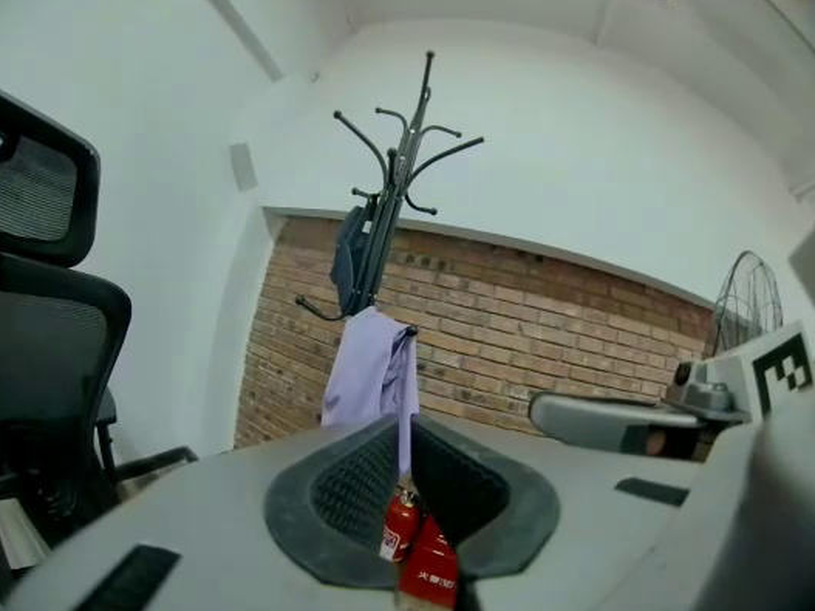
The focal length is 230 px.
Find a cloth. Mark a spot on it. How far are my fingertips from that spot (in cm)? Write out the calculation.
Where the fingertips would meet: pixel (413, 411), depth ≈ 11.0 cm
Cloth: pixel (375, 376), depth ≈ 39.6 cm
Forward = object depth - fingertip depth = 39.6 - 11.0 = 28.6 cm
Right of the fingertips ≈ -4.7 cm
Down from the fingertips ≈ 7.3 cm
Straight-line distance = √(forward² + right² + down²) = √(28.6² + (-4.7)² + 7.3²) = 29.9 cm
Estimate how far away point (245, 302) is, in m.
1.02
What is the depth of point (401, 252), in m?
0.94
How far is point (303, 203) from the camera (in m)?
0.91
